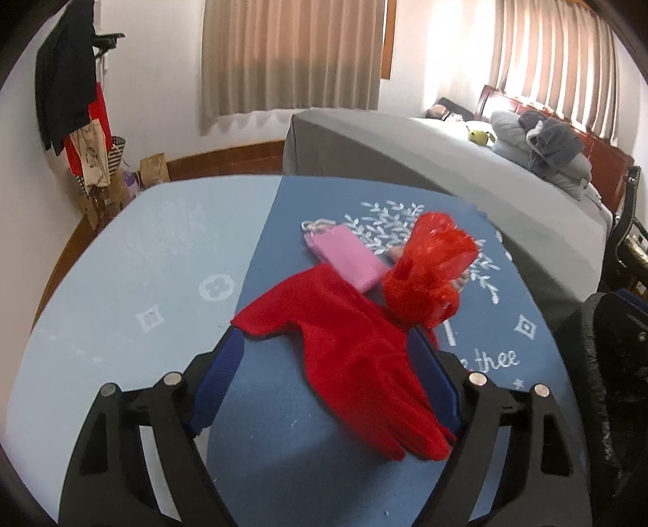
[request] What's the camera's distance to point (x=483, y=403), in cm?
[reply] Looks like 5.5 centimeters.
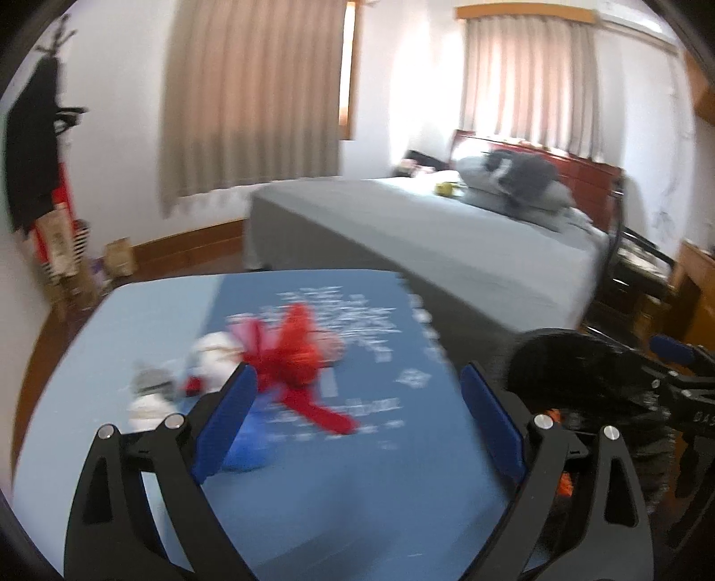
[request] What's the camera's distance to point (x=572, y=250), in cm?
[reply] Looks like 93.5 centimeters.
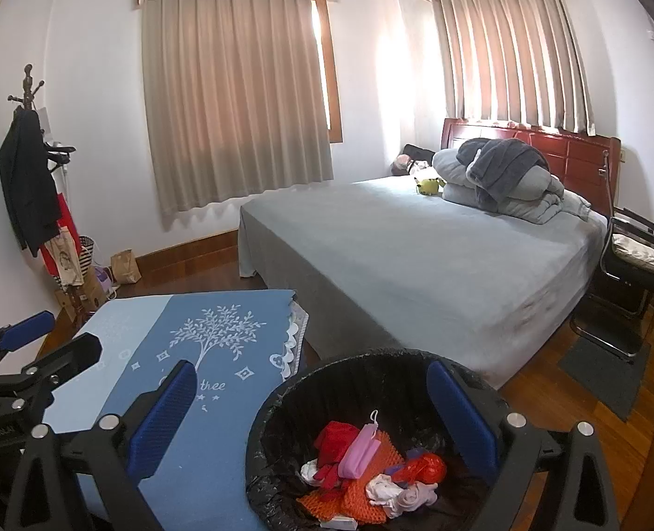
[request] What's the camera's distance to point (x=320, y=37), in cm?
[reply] Looks like 208.3 centimeters.
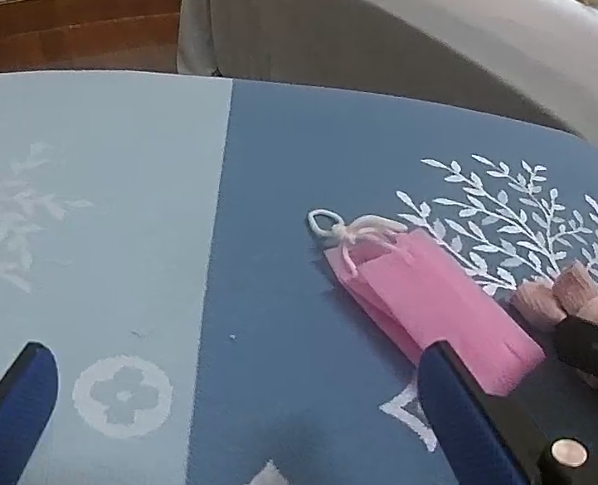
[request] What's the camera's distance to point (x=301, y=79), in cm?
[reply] Looks like 107.5 centimeters.
